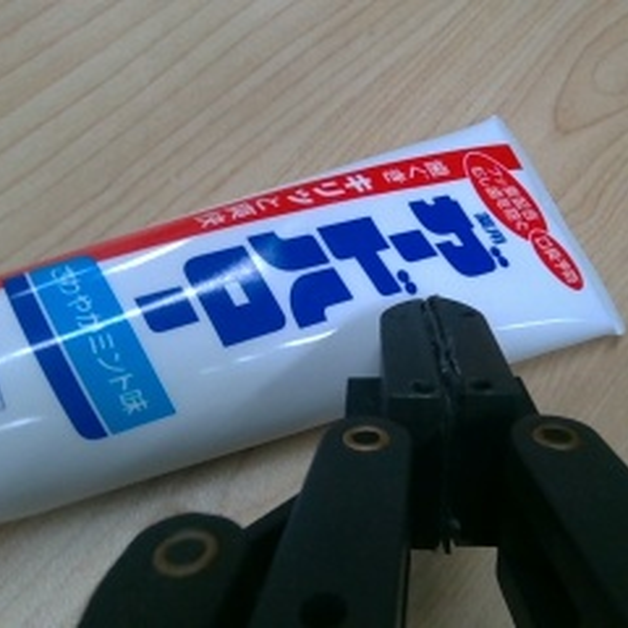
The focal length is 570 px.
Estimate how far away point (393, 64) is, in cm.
15.7
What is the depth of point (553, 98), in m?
0.16
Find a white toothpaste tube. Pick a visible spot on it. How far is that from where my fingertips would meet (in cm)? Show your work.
Where the fingertips would meet: pixel (415, 352), depth ≈ 11.4 cm
White toothpaste tube: pixel (163, 349), depth ≈ 10.3 cm
Forward = object depth − fingertip depth = 10.3 − 11.4 = -1.1 cm
Right of the fingertips ≈ -4.7 cm
Down from the fingertips ≈ -0.1 cm
Distance = √(forward² + right² + down²) = √((-1.1)² + (-4.7)² + (-0.1)²) = 4.8 cm
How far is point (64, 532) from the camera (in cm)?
11.0
